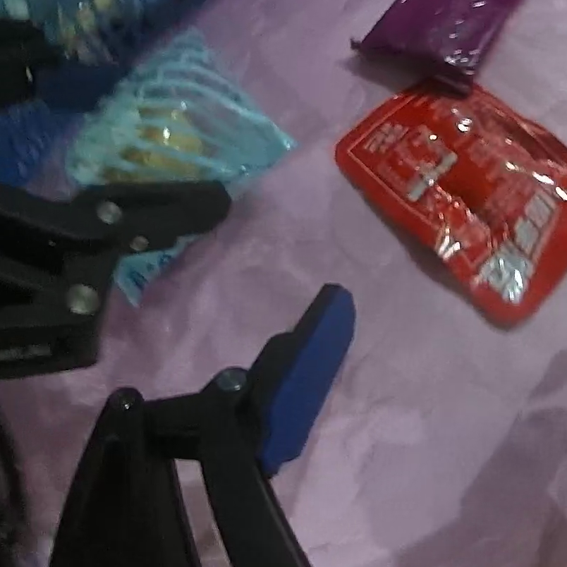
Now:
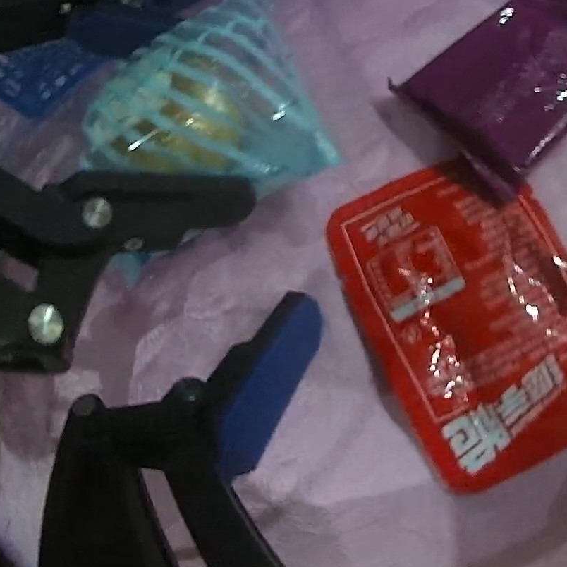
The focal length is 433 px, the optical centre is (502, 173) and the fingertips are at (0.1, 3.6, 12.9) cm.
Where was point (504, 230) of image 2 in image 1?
[472, 113]
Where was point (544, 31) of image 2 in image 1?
out of view
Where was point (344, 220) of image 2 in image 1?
[348, 146]
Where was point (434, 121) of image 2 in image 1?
[394, 59]
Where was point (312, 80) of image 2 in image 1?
[282, 66]
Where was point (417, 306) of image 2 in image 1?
[426, 183]
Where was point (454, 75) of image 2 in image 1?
[399, 25]
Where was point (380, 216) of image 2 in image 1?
[376, 133]
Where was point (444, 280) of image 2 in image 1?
[440, 159]
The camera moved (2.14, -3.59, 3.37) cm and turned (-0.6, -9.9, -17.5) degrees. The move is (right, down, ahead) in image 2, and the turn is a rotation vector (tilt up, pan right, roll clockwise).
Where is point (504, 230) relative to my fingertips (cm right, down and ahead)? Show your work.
Match in image 1: (472, 113)
Lens distortion: small
With the camera's turn undone = (472, 113) rotated by (0.6, 9.9, 17.5) degrees = (566, 113)
Disparity in y = 113 − 230 = -117 px
Pixels from centre = 113 − 173 = -60 px
Depth = (focal length × move down − pixels from centre × move ahead) / disparity = (433 × (-3.59) − (-60) × 3.37) / (-117) = (-1554.47 − (-202.2)) / (-117) = -1352.27 / (-117) = 11.6 cm
Right of the camera = (x − centre x) × depth / focal length = (504 − 502) × 11.6 / 433 = 0.1 cm
Down from the camera = (y − centre y) × depth / focal length = (230 − 173) × 11.6 / 433 = 1.5 cm
Offset = (right, down, depth) − fingertips = (0.1, 1.5, 11.6) − (0.1, 3.6, 12.9) = (0.0, -2.1, -1.3) cm
Would the fingertips close on that exact spot? no
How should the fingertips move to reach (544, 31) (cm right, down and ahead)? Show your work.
Match in image 1: out of view, so can't triangulate
Depth by eye ≈ 14.6 cm
Right of the camera ≈ 1.5 cm
Down from the camera ≈ -5.0 cm
Offset = (right, down, depth) − fingertips = (1.5, -5.0, 14.6) − (0.1, 3.6, 12.9) = (1.4, -8.6, 1.7) cm
Would the fingertips close on that exact spot? no
